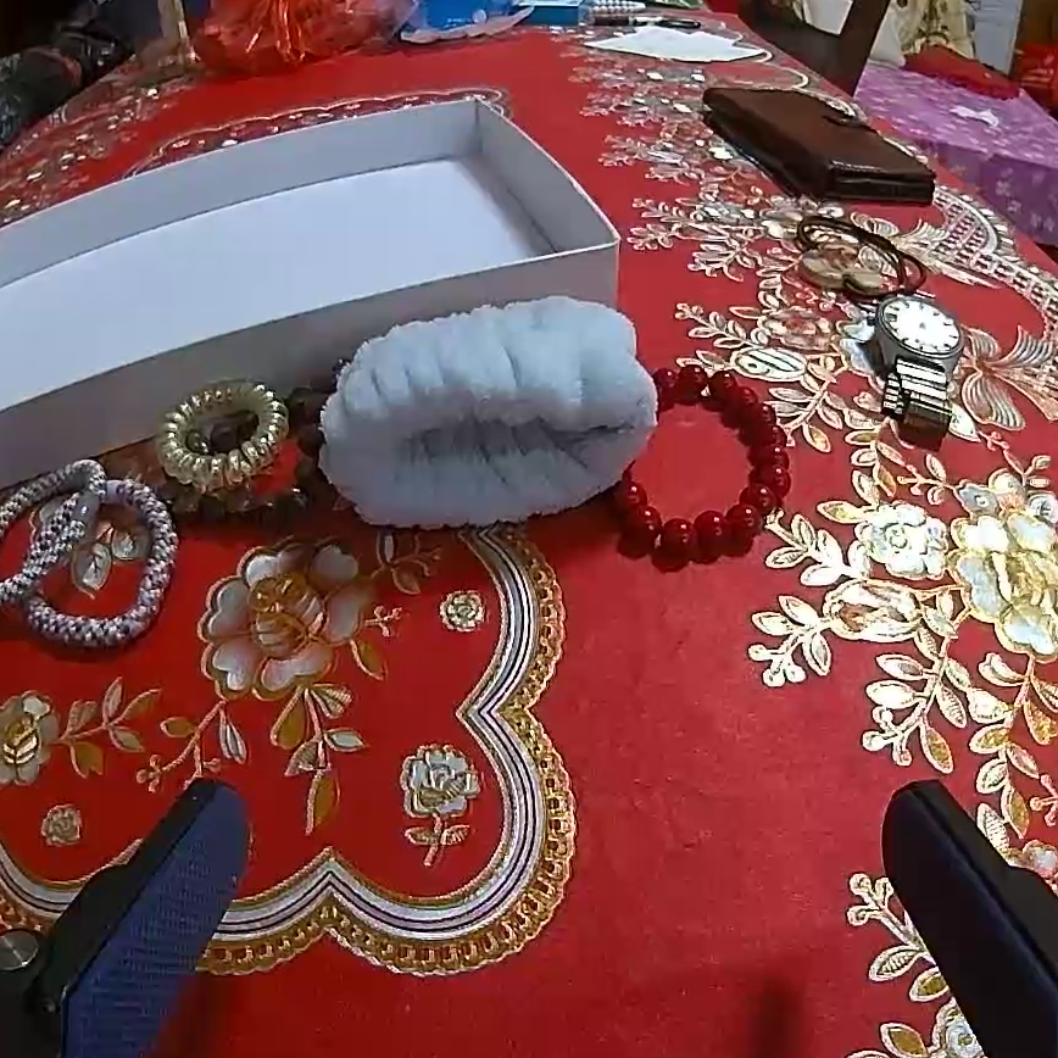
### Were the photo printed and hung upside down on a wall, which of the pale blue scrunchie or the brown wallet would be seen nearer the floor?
The brown wallet.

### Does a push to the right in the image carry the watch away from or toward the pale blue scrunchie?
Away from.

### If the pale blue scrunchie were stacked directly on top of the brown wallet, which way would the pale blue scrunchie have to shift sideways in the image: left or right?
Right.

